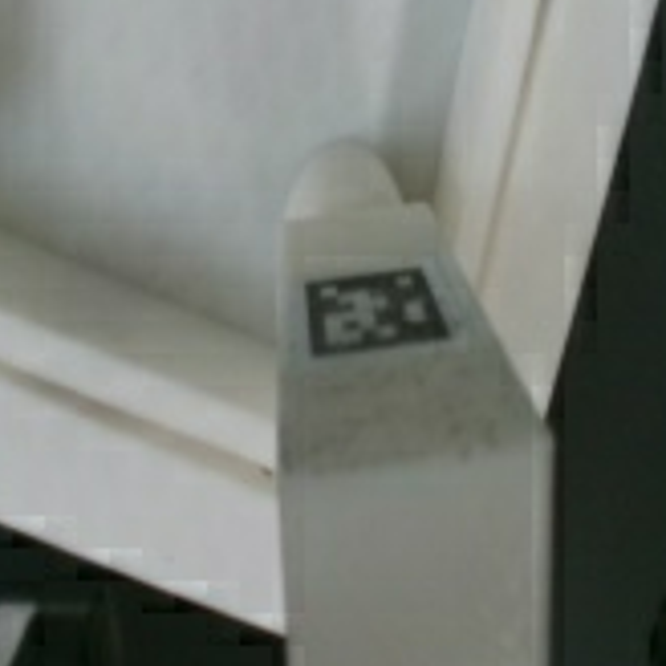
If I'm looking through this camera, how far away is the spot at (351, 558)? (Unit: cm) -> 7.3cm
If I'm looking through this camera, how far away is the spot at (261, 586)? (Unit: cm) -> 15.3cm
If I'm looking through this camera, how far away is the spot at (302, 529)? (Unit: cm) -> 7.2cm
